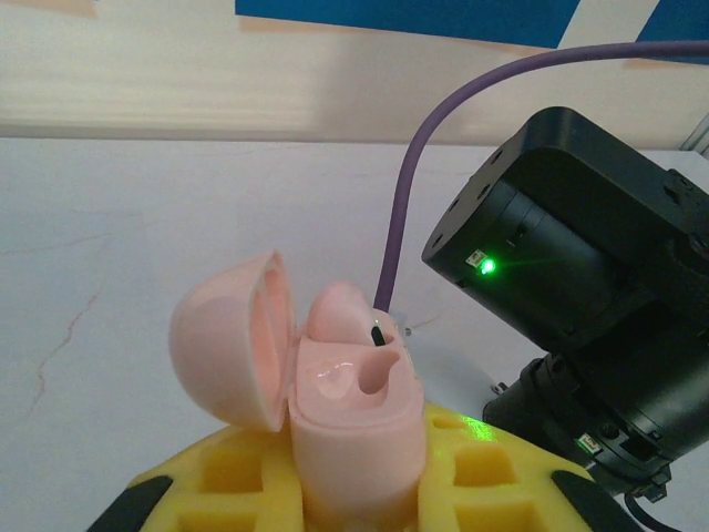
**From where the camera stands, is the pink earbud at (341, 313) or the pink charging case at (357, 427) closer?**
pink charging case

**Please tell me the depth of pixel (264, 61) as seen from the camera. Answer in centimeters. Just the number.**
48.8

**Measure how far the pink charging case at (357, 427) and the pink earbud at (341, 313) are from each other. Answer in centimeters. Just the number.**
2.6

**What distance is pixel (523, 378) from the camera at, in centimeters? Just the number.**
19.3

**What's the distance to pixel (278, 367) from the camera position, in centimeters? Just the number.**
6.9

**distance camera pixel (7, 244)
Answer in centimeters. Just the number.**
34.9

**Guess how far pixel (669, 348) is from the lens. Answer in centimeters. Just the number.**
14.2

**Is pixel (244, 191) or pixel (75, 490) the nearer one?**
pixel (75, 490)

